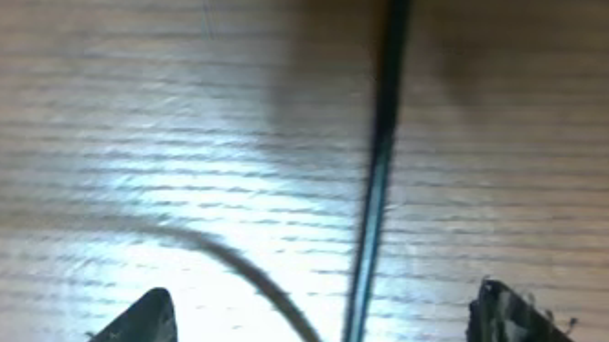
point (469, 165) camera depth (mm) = 135
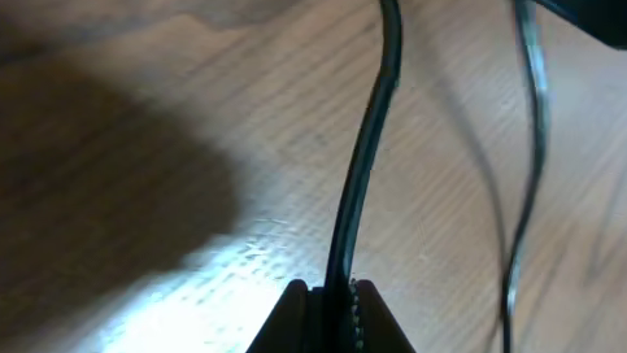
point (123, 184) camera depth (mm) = 96
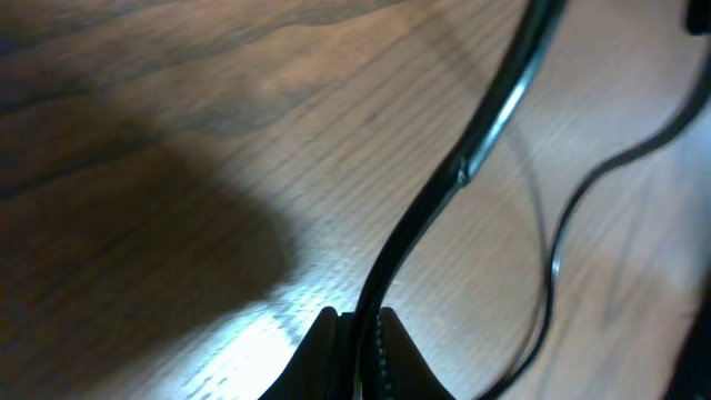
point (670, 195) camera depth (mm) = 282
